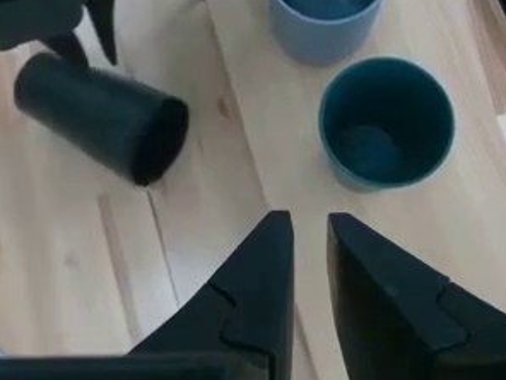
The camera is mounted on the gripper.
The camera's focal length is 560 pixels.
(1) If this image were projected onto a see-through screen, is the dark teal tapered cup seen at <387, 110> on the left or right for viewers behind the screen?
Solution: left
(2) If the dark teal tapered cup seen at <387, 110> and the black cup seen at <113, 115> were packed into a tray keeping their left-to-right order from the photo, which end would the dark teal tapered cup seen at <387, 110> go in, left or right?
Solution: right
